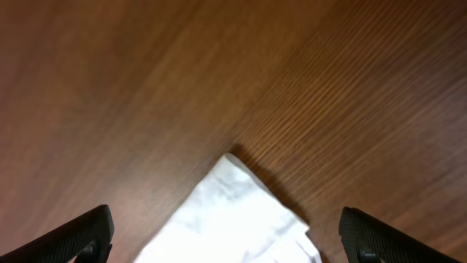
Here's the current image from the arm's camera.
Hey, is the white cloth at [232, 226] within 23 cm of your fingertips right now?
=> yep
